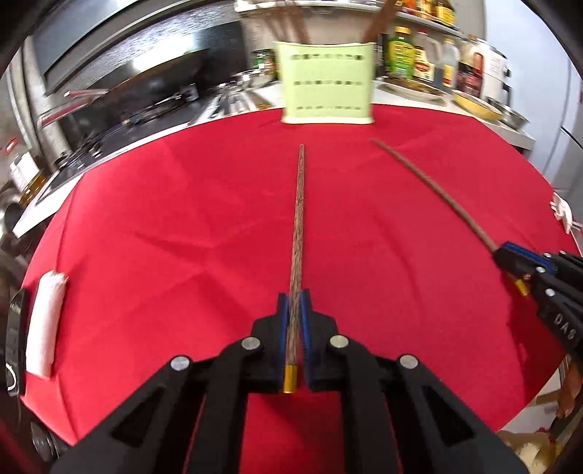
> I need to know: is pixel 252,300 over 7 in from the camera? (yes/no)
no
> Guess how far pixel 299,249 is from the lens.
About 6.3 in.
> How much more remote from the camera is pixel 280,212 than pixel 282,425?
Roughly 3.8 in farther from the camera.
